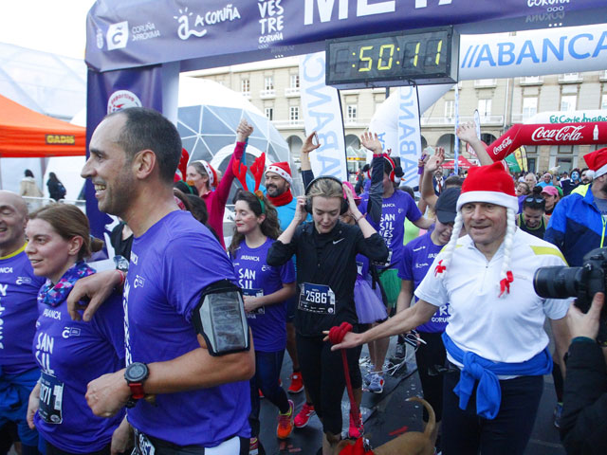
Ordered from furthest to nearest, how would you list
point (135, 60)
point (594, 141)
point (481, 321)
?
point (594, 141), point (135, 60), point (481, 321)

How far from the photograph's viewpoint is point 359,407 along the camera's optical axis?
3.74 m

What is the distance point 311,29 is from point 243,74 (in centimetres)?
4814

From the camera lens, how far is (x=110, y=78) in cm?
496

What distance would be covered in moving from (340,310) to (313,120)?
10.9 feet

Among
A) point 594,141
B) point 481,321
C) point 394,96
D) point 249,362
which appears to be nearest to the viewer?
point 249,362

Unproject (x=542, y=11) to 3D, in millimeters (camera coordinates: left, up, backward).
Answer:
(-1643, 1485, -2867)

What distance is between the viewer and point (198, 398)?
4.67 ft

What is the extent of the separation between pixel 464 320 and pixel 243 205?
77.8 inches

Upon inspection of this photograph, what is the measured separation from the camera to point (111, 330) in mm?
1932

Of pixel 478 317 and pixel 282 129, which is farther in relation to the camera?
pixel 282 129

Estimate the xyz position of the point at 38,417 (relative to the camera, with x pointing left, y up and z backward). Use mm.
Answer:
(1306, -939, -2142)

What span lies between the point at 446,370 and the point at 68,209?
2139mm

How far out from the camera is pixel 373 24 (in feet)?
11.5

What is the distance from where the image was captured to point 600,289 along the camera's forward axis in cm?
131

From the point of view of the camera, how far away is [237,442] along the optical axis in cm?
149

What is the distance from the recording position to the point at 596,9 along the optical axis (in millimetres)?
2822

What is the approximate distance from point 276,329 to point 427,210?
3146 mm

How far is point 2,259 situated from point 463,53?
8.52 metres

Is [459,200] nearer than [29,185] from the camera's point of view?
Yes

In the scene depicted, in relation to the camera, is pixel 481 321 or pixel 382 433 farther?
pixel 382 433

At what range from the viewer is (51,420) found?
2.02 metres

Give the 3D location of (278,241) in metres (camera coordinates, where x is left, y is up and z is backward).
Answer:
(0.18, -0.10, -3.16)
